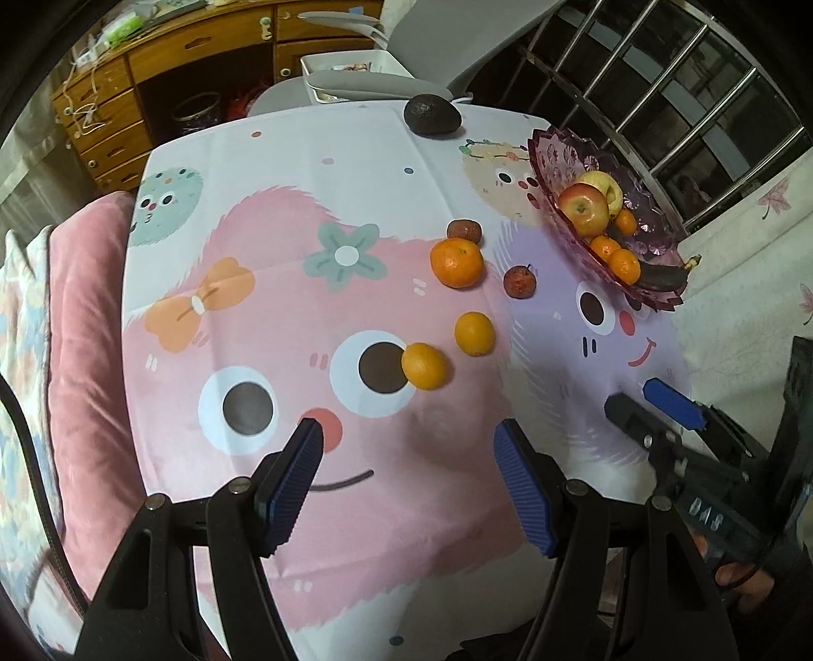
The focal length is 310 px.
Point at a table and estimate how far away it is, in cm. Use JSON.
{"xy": [285, 168], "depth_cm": 28.1}
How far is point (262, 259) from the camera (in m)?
0.248
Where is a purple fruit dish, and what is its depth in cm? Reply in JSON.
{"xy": [559, 168], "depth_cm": 33.7}
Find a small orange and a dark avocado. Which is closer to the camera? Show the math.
Small orange: at (425, 365), depth ≈ 22.4 cm
Dark avocado: at (432, 116), depth ≈ 30.2 cm
Depths: 22.4 < 30.2
Closer to the camera: small orange
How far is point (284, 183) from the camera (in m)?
0.275
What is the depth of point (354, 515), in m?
0.207
